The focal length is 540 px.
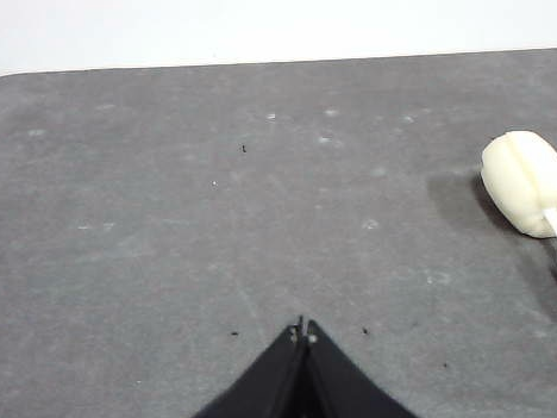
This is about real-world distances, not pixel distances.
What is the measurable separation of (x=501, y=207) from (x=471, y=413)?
169 millimetres

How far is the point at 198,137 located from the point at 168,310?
0.248 meters

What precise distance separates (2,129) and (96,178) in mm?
173

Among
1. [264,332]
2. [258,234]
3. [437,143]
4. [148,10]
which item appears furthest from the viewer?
[148,10]

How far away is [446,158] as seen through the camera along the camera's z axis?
46.6 centimetres

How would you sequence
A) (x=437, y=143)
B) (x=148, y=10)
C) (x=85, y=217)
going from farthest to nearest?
1. (x=148, y=10)
2. (x=437, y=143)
3. (x=85, y=217)

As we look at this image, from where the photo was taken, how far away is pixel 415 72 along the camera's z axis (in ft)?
2.203

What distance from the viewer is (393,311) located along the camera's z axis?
1.000 ft

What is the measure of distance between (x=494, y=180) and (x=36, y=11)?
0.586 m

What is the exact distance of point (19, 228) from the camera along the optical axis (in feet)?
1.314

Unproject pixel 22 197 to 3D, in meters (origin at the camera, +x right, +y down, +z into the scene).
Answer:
(-0.202, -0.009, 0.440)

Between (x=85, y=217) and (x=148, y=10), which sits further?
(x=148, y=10)

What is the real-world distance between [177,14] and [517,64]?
16.88 inches

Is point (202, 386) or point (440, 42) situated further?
point (440, 42)

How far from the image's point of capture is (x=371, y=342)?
28.5 centimetres

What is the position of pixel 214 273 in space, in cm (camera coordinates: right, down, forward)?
(-4.0, 4.1, 34.4)

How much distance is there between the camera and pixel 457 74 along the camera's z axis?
0.656 meters

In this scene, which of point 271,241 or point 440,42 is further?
point 440,42

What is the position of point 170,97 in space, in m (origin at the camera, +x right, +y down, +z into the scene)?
(-0.123, -0.128, 0.631)

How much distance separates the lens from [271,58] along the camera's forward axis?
719 mm

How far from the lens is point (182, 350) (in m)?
0.288

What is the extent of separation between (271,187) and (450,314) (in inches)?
7.38

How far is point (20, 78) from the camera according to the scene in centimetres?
71.4
